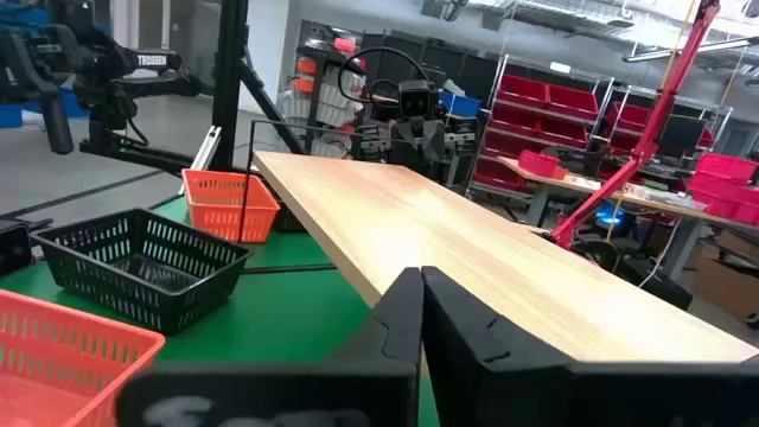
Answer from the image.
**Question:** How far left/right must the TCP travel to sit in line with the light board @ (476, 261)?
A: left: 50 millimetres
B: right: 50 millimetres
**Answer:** B

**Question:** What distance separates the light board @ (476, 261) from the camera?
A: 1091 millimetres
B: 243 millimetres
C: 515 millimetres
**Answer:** B

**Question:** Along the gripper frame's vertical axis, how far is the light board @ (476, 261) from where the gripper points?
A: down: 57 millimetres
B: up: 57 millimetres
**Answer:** A

